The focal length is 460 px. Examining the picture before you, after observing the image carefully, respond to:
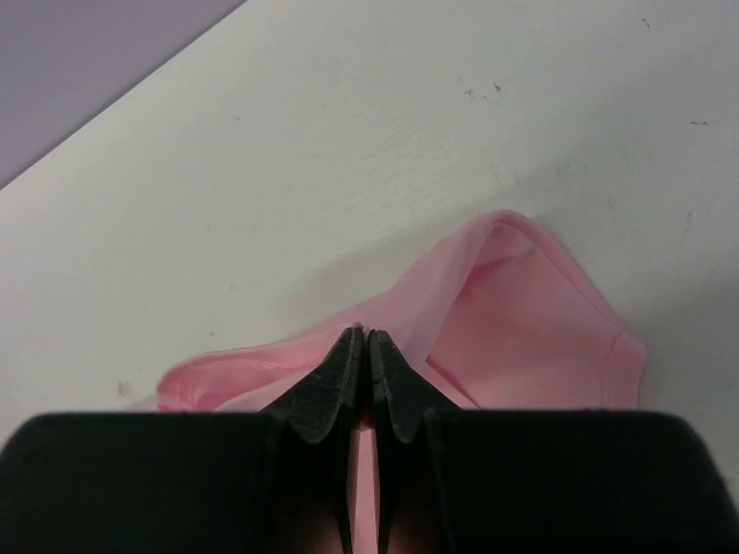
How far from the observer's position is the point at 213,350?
33.9 centimetres

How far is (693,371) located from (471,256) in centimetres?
12.1

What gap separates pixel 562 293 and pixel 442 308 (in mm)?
66

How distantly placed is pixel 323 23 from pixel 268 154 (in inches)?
4.03

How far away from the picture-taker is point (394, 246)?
0.936 ft

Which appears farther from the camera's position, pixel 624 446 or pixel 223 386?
pixel 223 386

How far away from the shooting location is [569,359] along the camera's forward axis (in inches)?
9.26

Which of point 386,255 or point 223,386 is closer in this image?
point 386,255

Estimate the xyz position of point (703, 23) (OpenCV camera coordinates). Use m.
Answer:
(0.170, -0.127, 0.227)

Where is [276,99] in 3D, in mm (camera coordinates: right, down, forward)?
(-68, -131, 339)

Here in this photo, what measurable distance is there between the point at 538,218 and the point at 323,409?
20.5 centimetres

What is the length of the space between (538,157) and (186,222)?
0.875 feet

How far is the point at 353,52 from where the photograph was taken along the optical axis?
314 mm

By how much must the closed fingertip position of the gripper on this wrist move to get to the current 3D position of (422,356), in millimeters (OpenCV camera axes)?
(35, 29, 119)

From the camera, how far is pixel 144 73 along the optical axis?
413 millimetres

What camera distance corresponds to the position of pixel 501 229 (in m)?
0.26

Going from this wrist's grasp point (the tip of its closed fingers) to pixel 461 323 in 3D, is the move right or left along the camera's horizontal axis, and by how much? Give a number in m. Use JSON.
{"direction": "right", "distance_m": 0.057}

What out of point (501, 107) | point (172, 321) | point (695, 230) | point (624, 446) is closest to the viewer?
point (624, 446)

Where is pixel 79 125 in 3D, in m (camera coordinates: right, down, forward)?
(-0.289, -0.151, 0.451)

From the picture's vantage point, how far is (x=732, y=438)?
20.4cm

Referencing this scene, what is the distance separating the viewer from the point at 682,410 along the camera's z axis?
0.21 metres

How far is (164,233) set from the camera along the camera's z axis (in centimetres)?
37.5

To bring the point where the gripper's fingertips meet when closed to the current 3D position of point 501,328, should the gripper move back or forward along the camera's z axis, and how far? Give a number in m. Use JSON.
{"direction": "forward", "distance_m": 0.102}

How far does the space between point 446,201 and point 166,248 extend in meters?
0.23

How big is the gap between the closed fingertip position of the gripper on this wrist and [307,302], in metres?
0.16

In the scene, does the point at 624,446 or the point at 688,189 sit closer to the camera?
the point at 624,446

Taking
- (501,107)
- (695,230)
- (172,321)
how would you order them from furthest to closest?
1. (172,321)
2. (501,107)
3. (695,230)
